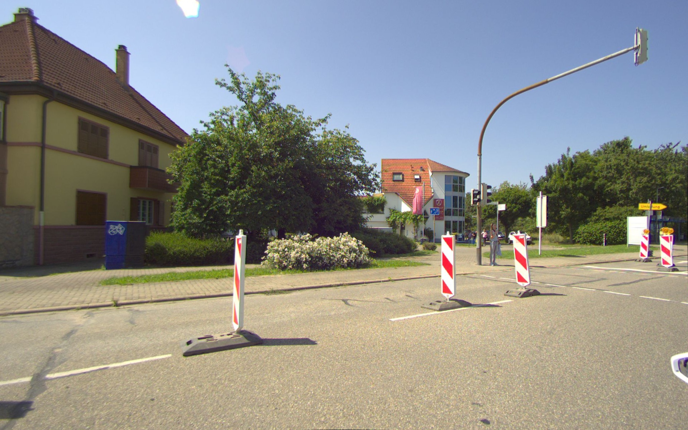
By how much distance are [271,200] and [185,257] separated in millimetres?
3750

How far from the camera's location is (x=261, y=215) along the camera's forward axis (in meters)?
14.1

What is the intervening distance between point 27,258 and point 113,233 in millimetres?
4526

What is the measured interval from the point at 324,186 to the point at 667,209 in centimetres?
4469

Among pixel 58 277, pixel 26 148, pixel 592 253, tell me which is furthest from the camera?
pixel 592 253

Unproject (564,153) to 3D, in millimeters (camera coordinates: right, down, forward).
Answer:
(24016, -6855, 38961)

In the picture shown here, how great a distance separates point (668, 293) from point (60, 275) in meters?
14.4

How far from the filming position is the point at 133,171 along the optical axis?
61.0 ft

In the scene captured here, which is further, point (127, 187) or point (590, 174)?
point (590, 174)

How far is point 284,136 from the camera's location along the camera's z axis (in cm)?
1560

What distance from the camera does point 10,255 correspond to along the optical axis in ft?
42.1

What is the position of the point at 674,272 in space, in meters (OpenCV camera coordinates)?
(10.28, 1.64, 11.05)

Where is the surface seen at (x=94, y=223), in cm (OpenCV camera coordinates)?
(-1184, 26, 1654)

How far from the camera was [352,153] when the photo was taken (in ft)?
72.5

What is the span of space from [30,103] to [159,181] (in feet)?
22.6

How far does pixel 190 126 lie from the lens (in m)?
17.1

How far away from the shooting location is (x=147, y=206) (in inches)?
826

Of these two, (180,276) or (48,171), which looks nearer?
(180,276)

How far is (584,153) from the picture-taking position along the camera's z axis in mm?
41066

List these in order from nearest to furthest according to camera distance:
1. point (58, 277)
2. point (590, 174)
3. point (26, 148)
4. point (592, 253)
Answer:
point (58, 277)
point (26, 148)
point (592, 253)
point (590, 174)

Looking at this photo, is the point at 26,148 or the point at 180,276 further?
the point at 26,148

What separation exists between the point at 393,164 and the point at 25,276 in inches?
1562

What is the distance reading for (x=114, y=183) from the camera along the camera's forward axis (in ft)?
58.6
